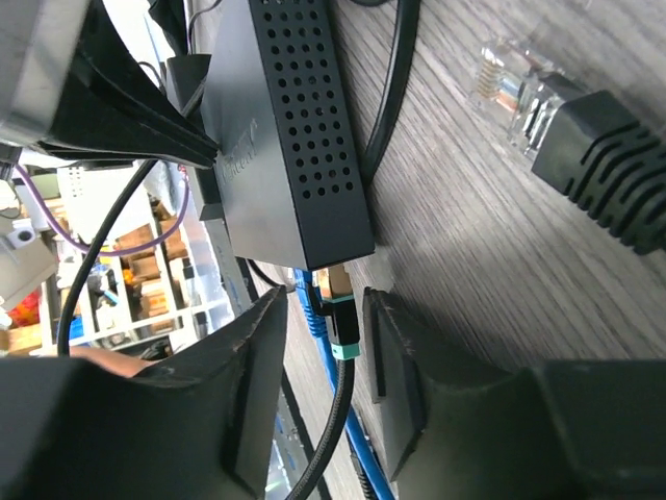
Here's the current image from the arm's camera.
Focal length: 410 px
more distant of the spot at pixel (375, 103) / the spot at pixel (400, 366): spot at pixel (375, 103)
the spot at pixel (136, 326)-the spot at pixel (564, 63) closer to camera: spot at pixel (564, 63)
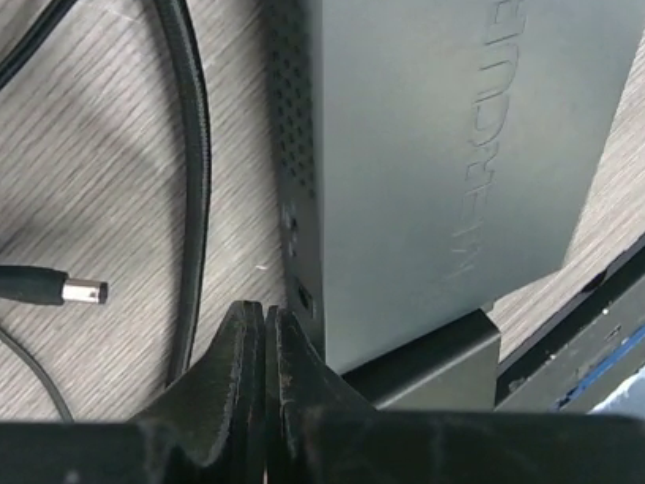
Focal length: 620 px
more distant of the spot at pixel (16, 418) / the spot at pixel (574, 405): spot at pixel (574, 405)
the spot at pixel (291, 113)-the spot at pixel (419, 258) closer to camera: spot at pixel (291, 113)
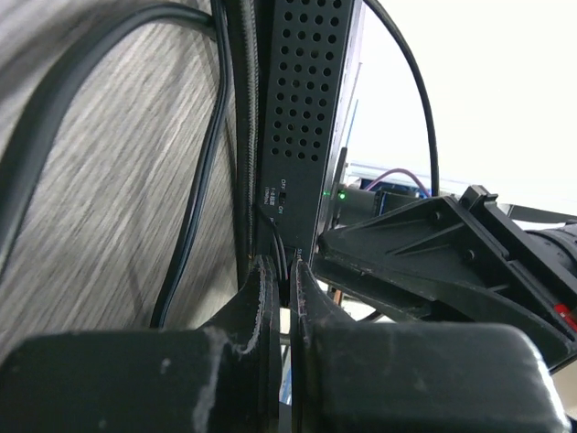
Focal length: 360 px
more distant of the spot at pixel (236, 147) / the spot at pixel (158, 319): spot at pixel (236, 147)
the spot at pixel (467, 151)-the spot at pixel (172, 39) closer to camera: spot at pixel (172, 39)
